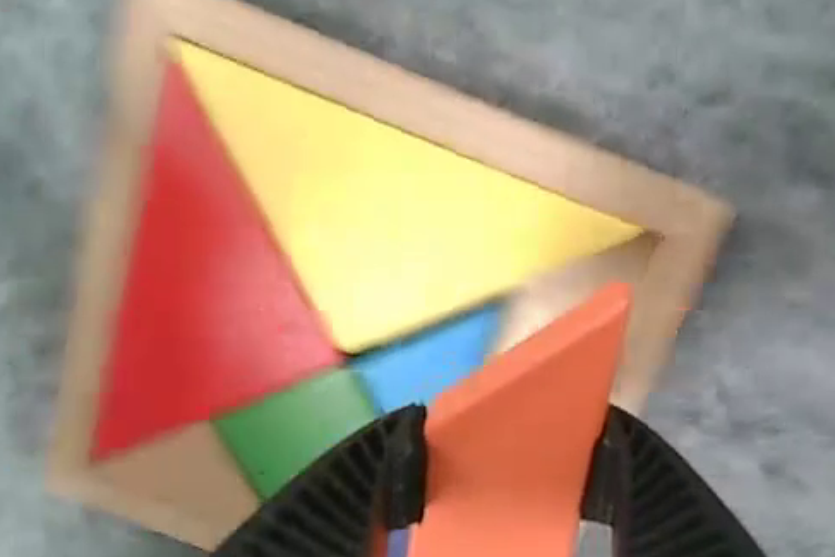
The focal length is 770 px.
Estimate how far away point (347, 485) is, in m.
0.11
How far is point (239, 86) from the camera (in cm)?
15.7
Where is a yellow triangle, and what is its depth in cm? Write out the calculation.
Position in the image: (398, 232)
Edge pixels: (330, 327), (410, 133)
Span in pixels = √((410 − 330)² + (327 − 133)²) = 210 px
Real span ≈ 4.6 cm
Depth = focal length × real span / span in pixels = 770 × 4.6 / 210 = 16.9 cm
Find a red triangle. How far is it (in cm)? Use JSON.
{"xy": [220, 328], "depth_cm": 17.2}
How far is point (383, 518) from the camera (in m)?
0.11
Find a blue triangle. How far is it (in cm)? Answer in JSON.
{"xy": [414, 369], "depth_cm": 17.0}
